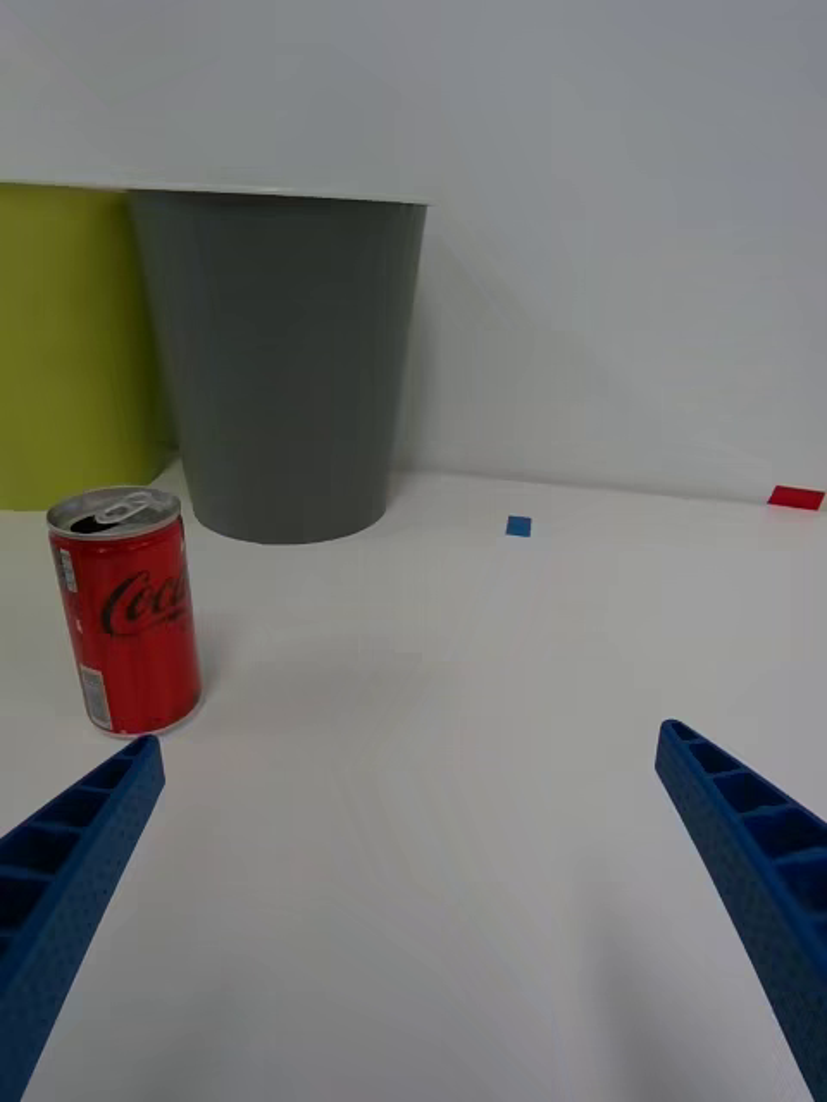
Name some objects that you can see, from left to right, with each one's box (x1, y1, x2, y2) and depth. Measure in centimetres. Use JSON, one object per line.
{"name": "yellow-green bucket", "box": [0, 184, 165, 510], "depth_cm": 50.1}
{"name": "red soda can", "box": [47, 486, 200, 737], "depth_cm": 26.2}
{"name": "gray bucket", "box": [131, 191, 426, 544], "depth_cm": 41.0}

